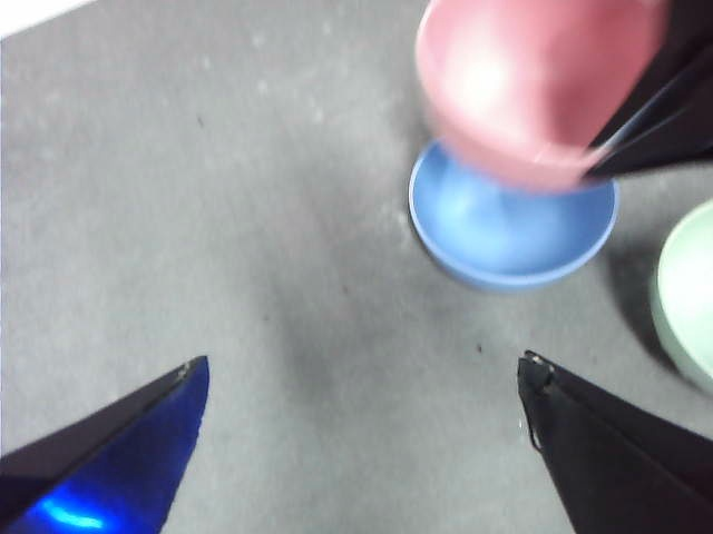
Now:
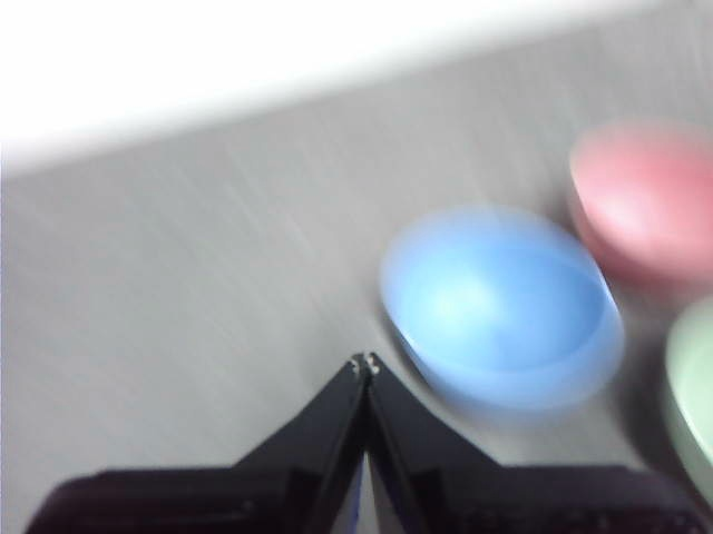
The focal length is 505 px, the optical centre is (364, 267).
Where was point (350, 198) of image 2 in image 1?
[366, 69]
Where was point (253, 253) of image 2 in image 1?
[276, 138]
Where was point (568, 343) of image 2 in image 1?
[573, 228]
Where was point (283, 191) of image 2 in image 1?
[297, 64]
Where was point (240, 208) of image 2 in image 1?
[255, 87]
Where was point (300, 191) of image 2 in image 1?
[314, 63]
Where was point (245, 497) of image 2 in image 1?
on the gripper
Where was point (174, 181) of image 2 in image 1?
[184, 57]
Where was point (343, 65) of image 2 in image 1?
out of view
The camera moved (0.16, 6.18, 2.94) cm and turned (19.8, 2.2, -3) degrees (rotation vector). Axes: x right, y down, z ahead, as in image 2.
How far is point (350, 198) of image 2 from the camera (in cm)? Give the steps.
In image 1: (366, 69)
Lens distortion: small
Corrected for the turn = (366, 69) rotated by (-19.8, -2.2, 3) degrees = (352, 253)
Parallax in y = 253 - 198 = 55 px
Pixels from centre = 253 - 267 = -14 px
Depth = (focal length × move down - pixels from centre × move ahead) / parallax = (505 × 6.18 - (-14) × 2.94) / 55 = (3120.9 - (-41.16)) / 55 = 3162.06 / 55 = 57.5 cm
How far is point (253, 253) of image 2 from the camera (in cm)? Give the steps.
In image 1: (276, 138)
Lens distortion: small
Corrected for the turn = (276, 138) rotated by (-19.8, -2.2, 3) degrees = (261, 310)
Parallax in y = 310 - 253 = 57 px
Pixels from centre = 310 - 267 = 43 px
Depth = (focal length × move down - pixels from centre × move ahead) / parallax = (505 × 6.18 - 43 × 2.94) / 57 = (3120.9 - 126.42) / 57 = 2994.48 / 57 = 52.5 cm
